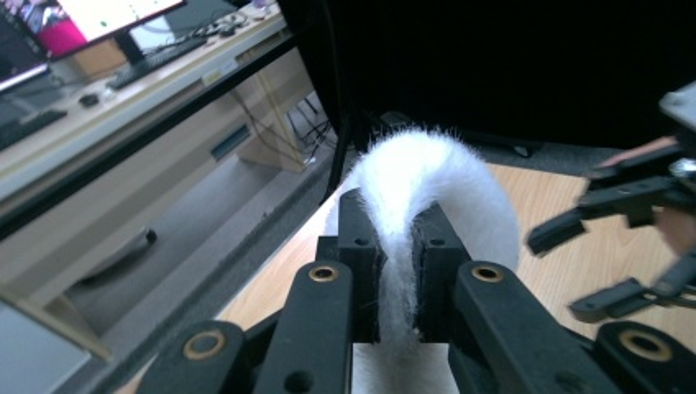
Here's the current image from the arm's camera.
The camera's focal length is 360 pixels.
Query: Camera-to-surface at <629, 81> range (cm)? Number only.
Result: 114.1
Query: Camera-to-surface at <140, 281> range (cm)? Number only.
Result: 162.2
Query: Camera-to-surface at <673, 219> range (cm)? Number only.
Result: 23.4
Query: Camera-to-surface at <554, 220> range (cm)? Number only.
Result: 24.6
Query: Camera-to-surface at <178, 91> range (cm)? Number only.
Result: 130.9
